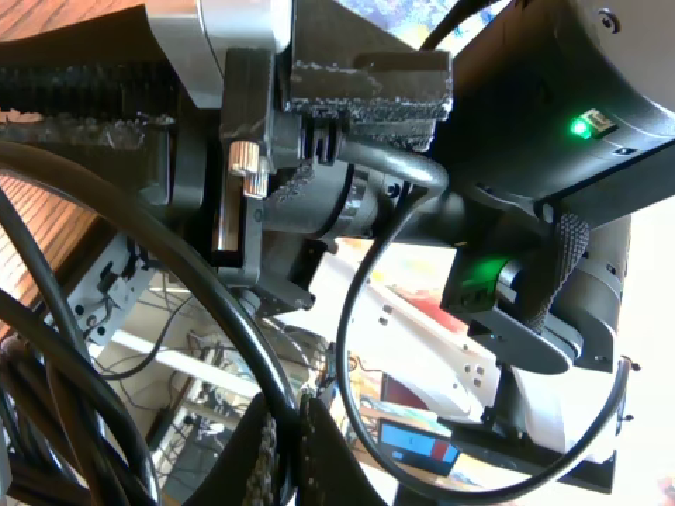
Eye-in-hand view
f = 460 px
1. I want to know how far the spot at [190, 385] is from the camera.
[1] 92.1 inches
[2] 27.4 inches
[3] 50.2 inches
[1]
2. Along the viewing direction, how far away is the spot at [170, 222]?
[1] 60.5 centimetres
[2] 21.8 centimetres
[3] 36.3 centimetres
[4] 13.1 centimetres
[4]
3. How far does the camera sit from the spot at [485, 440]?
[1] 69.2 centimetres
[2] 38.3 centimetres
[2]
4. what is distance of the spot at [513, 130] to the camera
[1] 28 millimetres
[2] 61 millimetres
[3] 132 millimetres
[3]
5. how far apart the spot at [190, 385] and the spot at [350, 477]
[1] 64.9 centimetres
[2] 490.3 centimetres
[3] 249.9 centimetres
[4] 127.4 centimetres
[3]
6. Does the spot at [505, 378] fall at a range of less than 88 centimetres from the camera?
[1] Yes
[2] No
[1]
